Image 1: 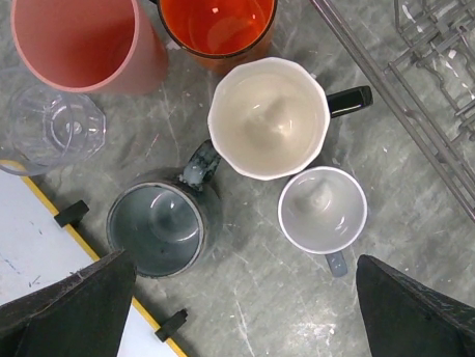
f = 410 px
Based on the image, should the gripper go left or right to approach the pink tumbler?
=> left
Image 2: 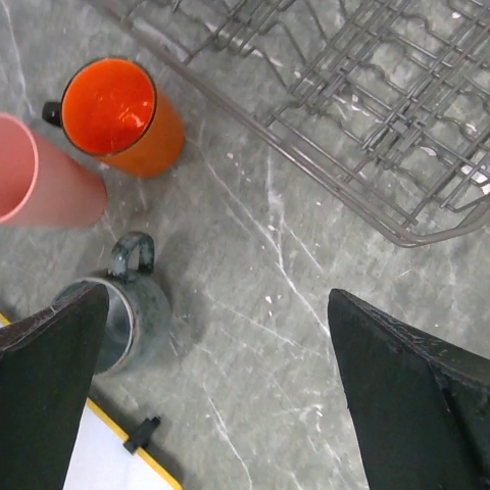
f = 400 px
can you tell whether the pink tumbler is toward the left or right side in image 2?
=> left
